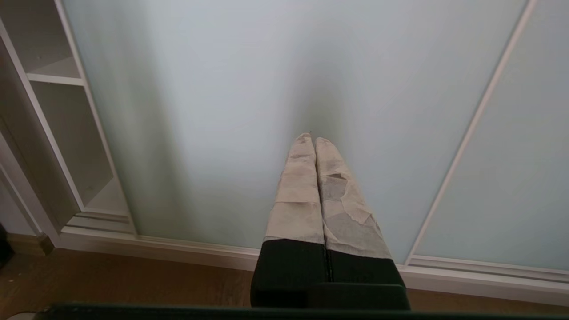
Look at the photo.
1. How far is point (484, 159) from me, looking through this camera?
Somewhere near 63.8 centimetres.
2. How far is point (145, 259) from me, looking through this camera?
Somewhere near 93.9 centimetres.
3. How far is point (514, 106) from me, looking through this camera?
Somewhere near 56.5 centimetres.
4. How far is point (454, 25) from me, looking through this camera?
Somewhere near 49.4 centimetres.
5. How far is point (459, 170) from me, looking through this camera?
Somewhere near 65.9 centimetres.
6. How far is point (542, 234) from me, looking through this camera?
Somewhere near 75.9 centimetres.
